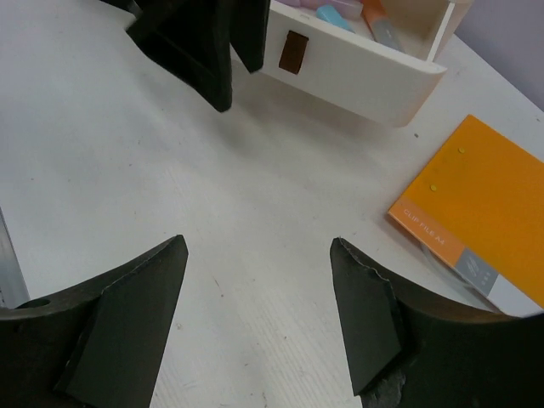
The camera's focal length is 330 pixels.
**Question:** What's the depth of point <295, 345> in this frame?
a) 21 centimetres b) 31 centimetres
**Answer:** b

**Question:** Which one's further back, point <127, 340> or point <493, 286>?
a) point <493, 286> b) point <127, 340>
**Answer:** a

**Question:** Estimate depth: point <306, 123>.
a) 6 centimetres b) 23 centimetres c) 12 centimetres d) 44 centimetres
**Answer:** d

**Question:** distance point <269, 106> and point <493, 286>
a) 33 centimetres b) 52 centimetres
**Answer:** a

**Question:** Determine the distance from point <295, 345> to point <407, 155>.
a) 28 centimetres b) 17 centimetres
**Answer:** a

